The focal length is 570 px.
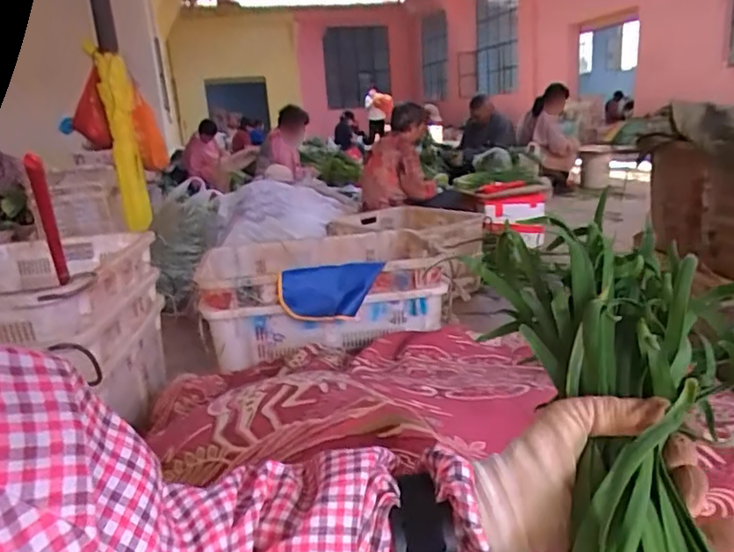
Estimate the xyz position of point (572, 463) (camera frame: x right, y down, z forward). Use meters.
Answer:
(0.126, 0.115, 0.349)

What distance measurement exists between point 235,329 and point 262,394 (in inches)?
27.24

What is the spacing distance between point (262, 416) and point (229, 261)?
111.1cm

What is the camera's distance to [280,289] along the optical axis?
1.406m

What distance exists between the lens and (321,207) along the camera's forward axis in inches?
107.11

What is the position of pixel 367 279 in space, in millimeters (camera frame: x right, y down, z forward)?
(1, 9, 1370)

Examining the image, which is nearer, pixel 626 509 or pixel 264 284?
pixel 626 509

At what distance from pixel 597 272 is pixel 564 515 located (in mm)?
190

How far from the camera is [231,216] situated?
249.1cm

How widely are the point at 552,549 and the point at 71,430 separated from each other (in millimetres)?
272

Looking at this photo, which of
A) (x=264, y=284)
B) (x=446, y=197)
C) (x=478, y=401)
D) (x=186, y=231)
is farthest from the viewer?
(x=446, y=197)

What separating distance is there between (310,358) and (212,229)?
121.0 cm

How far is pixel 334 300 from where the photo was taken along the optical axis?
1.393 meters

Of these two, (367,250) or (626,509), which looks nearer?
(626,509)

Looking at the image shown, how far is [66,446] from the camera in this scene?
0.209 meters

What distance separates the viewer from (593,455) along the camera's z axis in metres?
0.358

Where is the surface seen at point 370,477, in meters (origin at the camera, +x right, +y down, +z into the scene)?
(0.002, 0.120, 0.339)

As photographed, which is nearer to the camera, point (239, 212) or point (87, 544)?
point (87, 544)

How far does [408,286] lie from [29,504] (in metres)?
1.308

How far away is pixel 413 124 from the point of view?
2545 millimetres

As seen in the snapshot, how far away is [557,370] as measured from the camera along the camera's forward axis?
411 mm

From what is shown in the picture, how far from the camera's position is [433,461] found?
36.0cm

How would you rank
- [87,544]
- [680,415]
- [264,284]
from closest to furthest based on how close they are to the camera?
[87,544] → [680,415] → [264,284]
